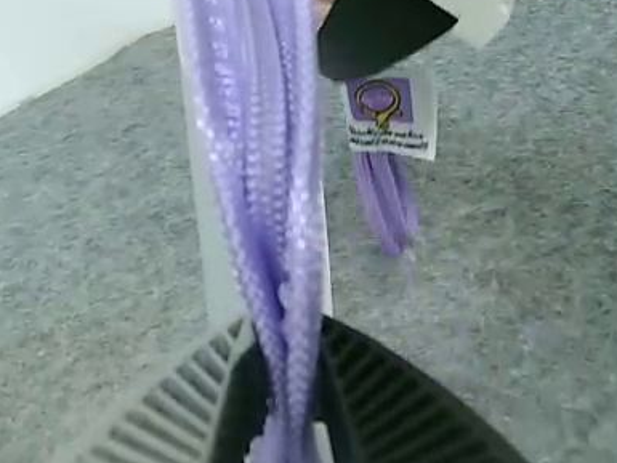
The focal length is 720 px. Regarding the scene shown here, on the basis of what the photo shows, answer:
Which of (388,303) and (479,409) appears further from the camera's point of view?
(388,303)

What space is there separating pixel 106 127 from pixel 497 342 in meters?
0.300

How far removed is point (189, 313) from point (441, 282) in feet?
0.398

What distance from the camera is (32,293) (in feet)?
1.233

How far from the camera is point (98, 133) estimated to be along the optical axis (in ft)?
1.578

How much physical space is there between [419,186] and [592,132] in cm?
10.6

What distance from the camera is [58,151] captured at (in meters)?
0.471

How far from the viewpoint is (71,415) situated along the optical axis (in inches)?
12.49

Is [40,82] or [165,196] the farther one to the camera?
[40,82]

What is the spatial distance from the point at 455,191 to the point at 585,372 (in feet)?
0.413

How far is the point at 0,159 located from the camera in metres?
0.472

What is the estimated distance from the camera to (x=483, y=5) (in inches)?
5.44

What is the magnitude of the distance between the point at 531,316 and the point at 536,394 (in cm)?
4.1

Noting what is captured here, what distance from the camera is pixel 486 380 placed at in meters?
0.301

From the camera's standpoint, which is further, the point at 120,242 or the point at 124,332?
the point at 120,242

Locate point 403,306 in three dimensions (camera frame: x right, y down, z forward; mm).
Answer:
(44, 35, 335)

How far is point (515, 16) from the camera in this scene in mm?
517

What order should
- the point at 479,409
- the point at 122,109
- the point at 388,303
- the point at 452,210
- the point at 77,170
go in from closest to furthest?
the point at 479,409
the point at 388,303
the point at 452,210
the point at 77,170
the point at 122,109

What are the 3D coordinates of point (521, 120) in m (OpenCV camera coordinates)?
(0.127, -0.066, 0.425)

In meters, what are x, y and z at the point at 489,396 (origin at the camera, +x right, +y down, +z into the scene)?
(0.074, 0.067, 0.294)

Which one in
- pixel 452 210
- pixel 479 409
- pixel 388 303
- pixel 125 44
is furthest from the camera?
pixel 125 44

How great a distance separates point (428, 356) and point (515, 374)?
36mm

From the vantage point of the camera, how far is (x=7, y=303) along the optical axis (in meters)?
0.373
